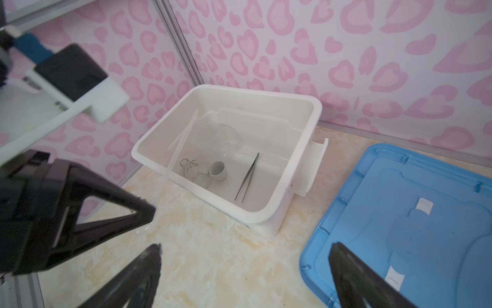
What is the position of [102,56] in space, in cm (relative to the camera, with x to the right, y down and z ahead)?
(-41.0, -26.5, 49.4)

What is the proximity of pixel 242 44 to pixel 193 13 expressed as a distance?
0.185 m

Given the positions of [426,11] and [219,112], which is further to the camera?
[219,112]

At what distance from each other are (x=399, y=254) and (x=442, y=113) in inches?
10.93

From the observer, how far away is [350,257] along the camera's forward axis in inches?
3.14

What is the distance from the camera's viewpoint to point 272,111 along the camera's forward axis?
370mm

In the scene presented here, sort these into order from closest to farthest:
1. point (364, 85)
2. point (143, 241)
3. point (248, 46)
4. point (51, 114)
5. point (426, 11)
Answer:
1. point (51, 114)
2. point (426, 11)
3. point (364, 85)
4. point (143, 241)
5. point (248, 46)

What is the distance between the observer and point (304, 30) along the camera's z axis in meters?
0.389

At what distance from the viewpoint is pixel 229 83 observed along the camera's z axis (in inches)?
25.62

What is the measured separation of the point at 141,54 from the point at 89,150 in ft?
1.088

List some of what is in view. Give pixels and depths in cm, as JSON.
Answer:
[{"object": "flat blue lid", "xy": [399, 227], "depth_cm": 30.1}]

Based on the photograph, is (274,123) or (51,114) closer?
(51,114)

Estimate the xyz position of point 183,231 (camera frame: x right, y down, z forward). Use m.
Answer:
(-0.147, 0.171, 0.410)

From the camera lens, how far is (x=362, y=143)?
0.421 metres

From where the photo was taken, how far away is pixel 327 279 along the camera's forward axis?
285 mm

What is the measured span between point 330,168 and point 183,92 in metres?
0.623

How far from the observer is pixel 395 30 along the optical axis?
305 millimetres

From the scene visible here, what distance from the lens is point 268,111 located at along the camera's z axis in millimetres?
375
